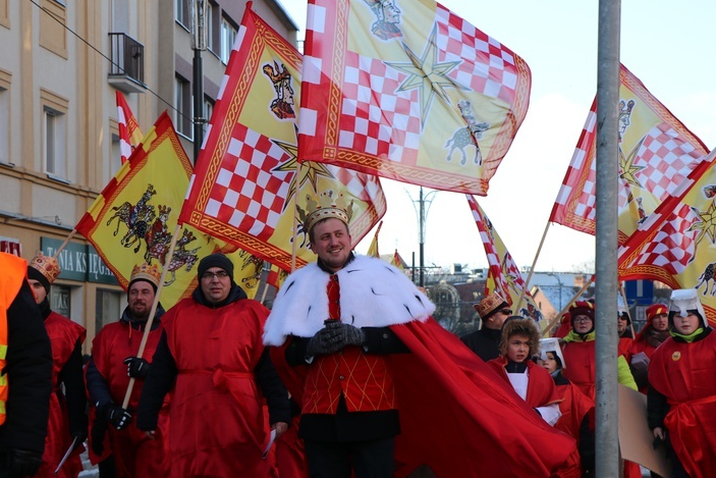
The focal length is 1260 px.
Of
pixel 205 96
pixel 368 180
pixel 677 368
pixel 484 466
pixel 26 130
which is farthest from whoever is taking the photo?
pixel 205 96

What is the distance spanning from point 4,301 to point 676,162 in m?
9.51

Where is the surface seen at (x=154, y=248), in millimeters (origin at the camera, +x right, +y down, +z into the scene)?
(-1870, 84, 11527)

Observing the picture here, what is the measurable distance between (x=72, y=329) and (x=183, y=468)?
2003mm

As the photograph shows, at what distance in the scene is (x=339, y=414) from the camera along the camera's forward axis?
20.2ft

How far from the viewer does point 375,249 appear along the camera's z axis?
15.9 m

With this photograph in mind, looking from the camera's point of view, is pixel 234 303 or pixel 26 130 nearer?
pixel 234 303

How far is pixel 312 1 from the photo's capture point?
965 centimetres

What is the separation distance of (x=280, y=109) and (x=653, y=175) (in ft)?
15.5

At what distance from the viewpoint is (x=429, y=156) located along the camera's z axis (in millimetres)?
9616

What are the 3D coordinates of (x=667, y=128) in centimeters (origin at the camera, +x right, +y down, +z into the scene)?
(330, -117, 1338)

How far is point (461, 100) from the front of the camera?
9834 mm

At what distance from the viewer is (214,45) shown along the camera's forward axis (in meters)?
34.9

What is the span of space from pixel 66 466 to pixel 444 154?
12.3 feet

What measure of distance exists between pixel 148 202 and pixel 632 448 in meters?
4.90

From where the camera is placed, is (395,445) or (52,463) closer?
(395,445)

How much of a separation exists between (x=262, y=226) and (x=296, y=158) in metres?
0.62

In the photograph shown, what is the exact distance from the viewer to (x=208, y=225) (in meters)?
9.74

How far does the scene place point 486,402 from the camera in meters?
6.67

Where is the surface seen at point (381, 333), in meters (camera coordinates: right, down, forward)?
(0.12, 0.47, 6.28)

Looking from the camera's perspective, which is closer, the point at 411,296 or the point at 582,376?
the point at 411,296

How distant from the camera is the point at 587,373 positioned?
36.3 ft

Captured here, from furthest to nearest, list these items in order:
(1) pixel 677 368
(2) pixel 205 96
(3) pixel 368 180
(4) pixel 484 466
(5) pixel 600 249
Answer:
(2) pixel 205 96
(3) pixel 368 180
(1) pixel 677 368
(4) pixel 484 466
(5) pixel 600 249
